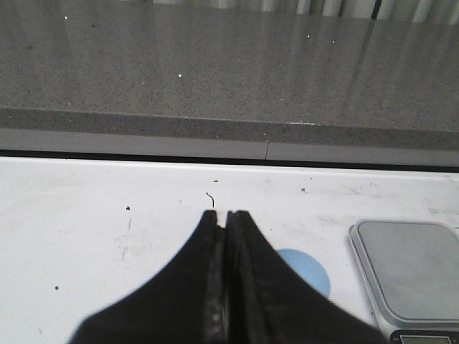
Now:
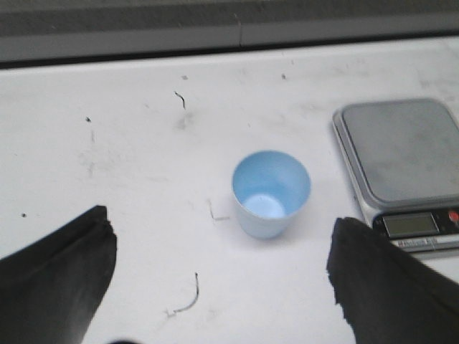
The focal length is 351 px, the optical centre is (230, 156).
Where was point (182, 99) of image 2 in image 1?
[212, 199]
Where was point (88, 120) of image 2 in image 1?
[128, 208]
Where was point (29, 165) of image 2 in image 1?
[67, 243]
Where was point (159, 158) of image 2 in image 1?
hidden
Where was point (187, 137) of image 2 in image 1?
hidden
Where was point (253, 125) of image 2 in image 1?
[275, 230]
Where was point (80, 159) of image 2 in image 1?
[115, 243]
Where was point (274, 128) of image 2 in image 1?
[294, 235]
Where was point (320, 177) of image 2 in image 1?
[337, 287]
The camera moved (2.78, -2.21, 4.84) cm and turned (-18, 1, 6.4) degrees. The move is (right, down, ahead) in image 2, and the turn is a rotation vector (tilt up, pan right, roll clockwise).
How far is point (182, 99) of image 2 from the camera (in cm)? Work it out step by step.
Same point in image 1: (212, 199)
Lens distortion: small
Corrected for the turn = (212, 199) rotated by (18, -1, -6.4) degrees = (204, 90)
Disparity in x = 204 - 182 = 22 px
Pixels from centre = 204 - 230 = -26 px
Depth = (focal length × move right - pixels from centre × move ahead) / disparity = (351 × 2.78 - (-26) × 4.84) / 22 = (975.78 - (-125.84)) / 22 = 1101.62 / 22 = 50.1 cm
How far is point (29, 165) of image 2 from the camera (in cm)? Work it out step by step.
Same point in image 1: (67, 243)
Lens distortion: small
Corrected for the turn = (67, 243) rotated by (18, -1, -6.4) degrees = (70, 149)
Disparity in x = 70 - 29 = 41 px
Pixels from centre = 70 - 230 = -160 px
Depth = (focal length × move right - pixels from centre × move ahead) / disparity = (351 × 2.78 - (-160) × 4.84) / 41 = (975.78 - (-774.4)) / 41 = 1750.18 / 41 = 42.7 cm
